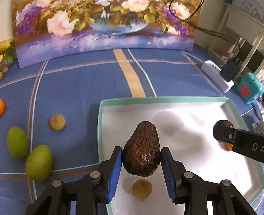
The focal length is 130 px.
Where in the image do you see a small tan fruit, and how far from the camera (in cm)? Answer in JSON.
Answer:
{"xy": [142, 188], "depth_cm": 13.2}

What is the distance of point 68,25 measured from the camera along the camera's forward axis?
10.24 inches

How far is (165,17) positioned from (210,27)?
0.30 metres

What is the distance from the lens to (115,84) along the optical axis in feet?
0.83

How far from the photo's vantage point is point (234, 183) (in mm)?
152

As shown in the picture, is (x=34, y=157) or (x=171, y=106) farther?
(x=171, y=106)

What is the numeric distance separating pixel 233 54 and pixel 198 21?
1.409ft

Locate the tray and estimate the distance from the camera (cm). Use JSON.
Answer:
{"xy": [159, 100], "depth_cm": 21.7}

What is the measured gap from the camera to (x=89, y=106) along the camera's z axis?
216 millimetres

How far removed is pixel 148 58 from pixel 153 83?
0.359 ft

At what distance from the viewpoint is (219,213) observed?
4.3cm

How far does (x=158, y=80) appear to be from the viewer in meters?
0.28

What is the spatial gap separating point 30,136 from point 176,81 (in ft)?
1.05

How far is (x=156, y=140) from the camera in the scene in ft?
0.40

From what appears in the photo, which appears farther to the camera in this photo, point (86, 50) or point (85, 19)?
point (86, 50)

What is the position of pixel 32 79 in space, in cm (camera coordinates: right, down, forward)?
(-23.9, -7.1, 24.1)

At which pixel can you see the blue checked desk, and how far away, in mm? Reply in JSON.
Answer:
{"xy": [78, 93], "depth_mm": 230}

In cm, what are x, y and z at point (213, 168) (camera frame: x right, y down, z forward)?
(13.6, 10.2, 17.1)

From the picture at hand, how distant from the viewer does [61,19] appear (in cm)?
24.1

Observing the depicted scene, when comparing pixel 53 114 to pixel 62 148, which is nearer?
pixel 62 148

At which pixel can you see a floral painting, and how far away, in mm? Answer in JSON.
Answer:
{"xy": [106, 8], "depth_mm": 265}
